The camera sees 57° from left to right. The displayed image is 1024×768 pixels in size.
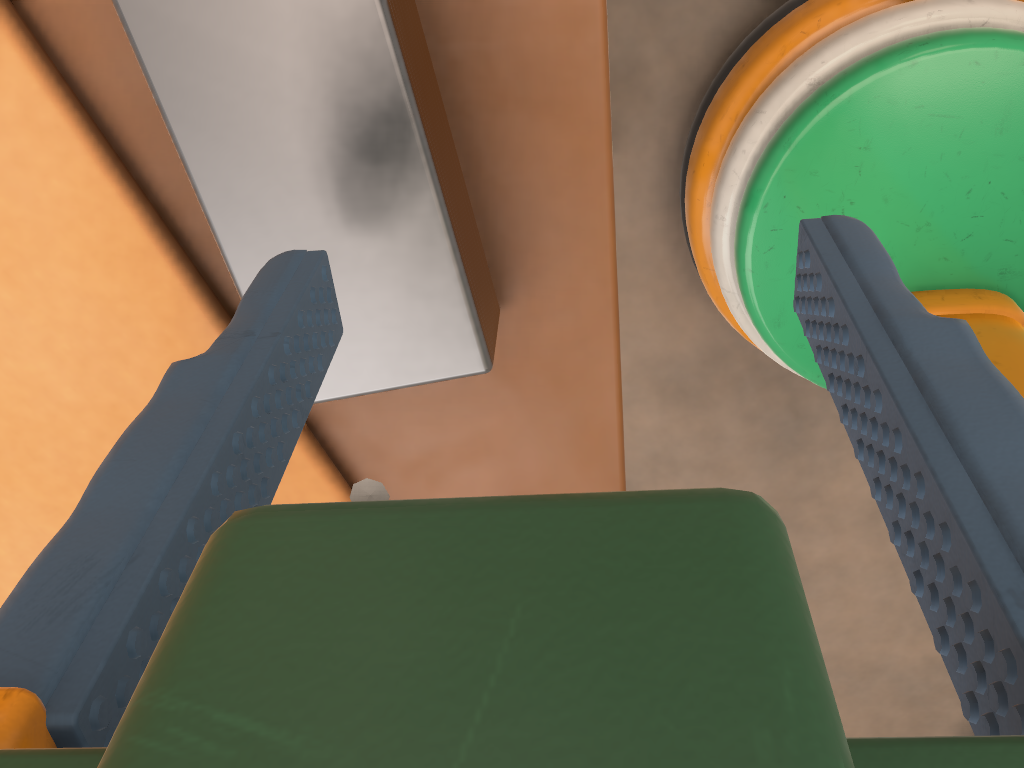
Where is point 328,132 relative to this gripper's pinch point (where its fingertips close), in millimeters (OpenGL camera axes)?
(-44, 30, -17)

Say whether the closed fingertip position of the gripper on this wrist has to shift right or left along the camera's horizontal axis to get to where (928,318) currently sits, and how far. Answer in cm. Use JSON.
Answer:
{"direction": "right", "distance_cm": 4.6}

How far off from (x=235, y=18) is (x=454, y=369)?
0.083 meters

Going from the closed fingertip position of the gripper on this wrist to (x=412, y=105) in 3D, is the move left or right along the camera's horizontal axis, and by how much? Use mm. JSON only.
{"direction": "left", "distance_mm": 28}

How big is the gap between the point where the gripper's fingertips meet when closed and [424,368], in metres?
0.056

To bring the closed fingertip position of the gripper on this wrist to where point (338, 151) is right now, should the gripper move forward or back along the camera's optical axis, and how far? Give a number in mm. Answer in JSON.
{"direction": "forward", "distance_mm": 19}

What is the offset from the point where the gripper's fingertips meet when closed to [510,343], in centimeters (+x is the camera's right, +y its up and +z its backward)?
(-0.9, -0.8, -7.5)

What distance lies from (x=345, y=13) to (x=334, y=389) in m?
0.082

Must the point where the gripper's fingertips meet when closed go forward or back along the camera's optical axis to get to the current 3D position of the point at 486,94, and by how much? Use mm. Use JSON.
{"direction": "forward", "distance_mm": 42}

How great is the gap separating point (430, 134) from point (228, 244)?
49mm

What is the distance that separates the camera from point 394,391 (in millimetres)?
252

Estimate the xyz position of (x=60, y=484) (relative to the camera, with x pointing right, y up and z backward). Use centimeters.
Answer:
(-12.6, -2.8, -26.5)

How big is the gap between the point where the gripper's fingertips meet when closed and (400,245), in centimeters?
4.4

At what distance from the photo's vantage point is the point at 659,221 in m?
1.050

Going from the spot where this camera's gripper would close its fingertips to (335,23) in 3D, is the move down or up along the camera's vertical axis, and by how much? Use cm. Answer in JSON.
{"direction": "up", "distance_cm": 4.7}

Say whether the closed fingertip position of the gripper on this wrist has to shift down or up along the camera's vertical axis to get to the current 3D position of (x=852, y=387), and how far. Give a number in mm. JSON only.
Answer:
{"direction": "down", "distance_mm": 19}

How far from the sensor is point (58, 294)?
0.233m

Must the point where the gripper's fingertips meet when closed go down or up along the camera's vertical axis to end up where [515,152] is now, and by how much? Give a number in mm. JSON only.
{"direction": "up", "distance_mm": 34}

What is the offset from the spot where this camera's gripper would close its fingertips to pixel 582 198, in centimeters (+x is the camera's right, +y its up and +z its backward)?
(0.8, 2.4, -5.4)

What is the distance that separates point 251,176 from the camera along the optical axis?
7.50 inches
